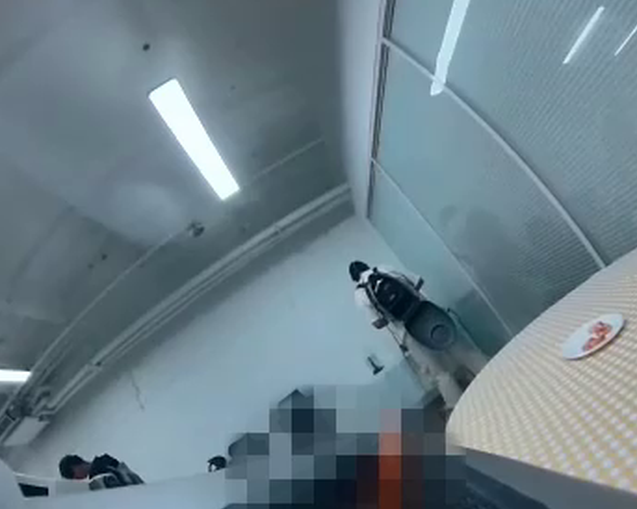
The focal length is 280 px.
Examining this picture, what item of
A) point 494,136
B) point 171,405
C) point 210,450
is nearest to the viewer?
point 494,136

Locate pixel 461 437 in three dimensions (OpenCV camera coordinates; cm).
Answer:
(28.8, 38.4, 46.0)

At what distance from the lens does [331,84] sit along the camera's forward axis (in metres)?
2.353

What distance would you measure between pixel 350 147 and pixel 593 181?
2.233 metres

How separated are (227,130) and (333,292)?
83.24 inches

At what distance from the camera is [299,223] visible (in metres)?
3.353

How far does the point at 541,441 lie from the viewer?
0.266m

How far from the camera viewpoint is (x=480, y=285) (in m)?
1.870

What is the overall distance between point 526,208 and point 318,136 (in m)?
2.475

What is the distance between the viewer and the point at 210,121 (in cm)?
274.5

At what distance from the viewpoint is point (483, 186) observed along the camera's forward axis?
4.523 feet

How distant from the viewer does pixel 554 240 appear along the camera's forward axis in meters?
1.061

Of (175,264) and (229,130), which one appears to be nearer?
(229,130)

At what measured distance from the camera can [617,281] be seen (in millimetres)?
502

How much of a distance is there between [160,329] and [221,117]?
2.663 metres

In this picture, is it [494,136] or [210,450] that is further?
[210,450]

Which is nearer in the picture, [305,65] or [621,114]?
[621,114]

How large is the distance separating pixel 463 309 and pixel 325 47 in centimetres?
252.4

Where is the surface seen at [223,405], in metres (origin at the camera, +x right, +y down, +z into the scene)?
(-1.205, 1.746, 3.100)

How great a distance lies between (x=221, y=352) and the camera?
3.337 metres

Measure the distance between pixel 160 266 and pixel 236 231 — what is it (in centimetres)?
104.4

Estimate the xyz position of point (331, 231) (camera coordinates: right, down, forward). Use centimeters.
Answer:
(16.0, -29.9, 365.1)

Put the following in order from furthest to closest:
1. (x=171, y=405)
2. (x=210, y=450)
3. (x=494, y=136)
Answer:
1. (x=171, y=405)
2. (x=210, y=450)
3. (x=494, y=136)
